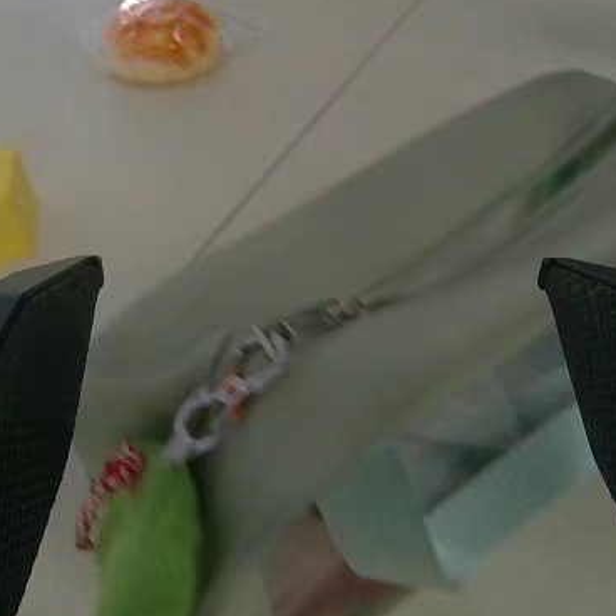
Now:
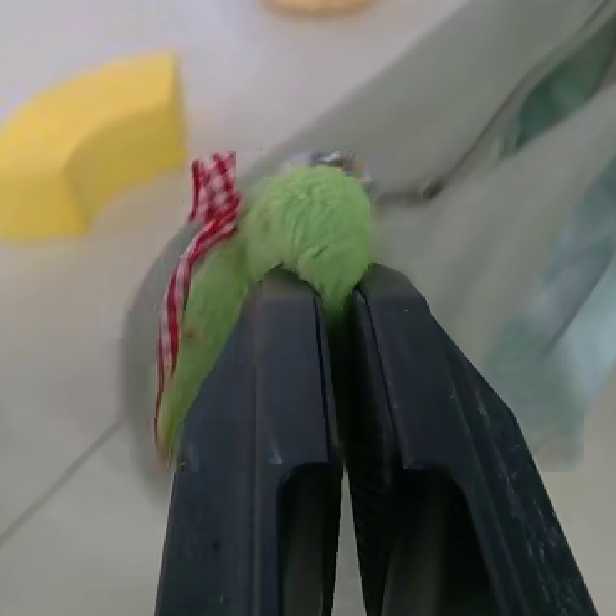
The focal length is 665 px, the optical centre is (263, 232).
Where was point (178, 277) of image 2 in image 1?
moved
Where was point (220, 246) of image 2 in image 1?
moved
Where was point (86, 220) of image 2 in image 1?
out of view
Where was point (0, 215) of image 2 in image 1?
out of view
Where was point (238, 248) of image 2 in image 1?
moved
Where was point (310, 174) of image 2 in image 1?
moved
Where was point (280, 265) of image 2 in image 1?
moved
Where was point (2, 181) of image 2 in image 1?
out of view
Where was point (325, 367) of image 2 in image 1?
on the gripper
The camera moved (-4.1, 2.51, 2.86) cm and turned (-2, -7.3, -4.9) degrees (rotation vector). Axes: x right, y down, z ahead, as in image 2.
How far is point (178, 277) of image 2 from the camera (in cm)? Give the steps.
In image 1: it moved, so can't triangulate
Depth ≈ 11.0 cm
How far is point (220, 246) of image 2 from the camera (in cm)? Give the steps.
In image 1: it moved, so can't triangulate
Depth ≈ 10.2 cm
